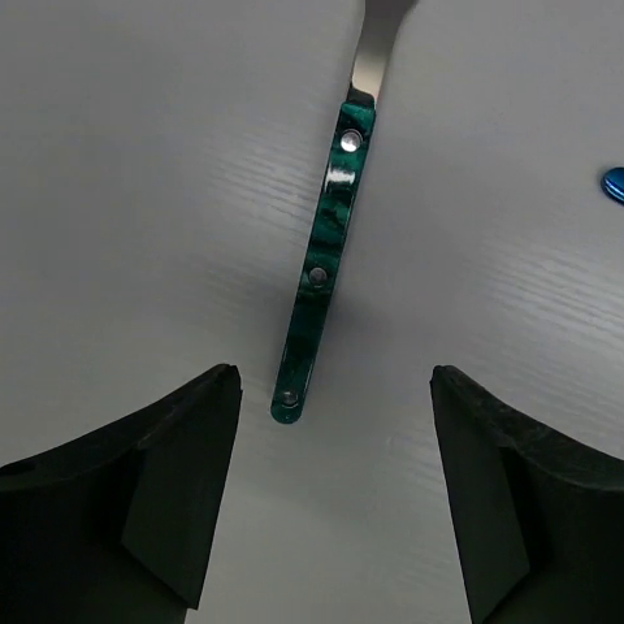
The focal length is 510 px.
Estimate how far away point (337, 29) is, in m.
0.165
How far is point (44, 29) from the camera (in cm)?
16.7
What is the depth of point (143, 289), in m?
0.183
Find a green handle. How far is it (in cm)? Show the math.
Pixel: (356, 117)
Endpoints: (283, 423), (362, 93)
Apparent size = √((362 - 283)² + (423 - 93)²) = 339 px
Actual size ≈ 11.8 cm
Depth = focal length · actual size / apparent size = 510 · 11.8 / 339 = 17.8 cm
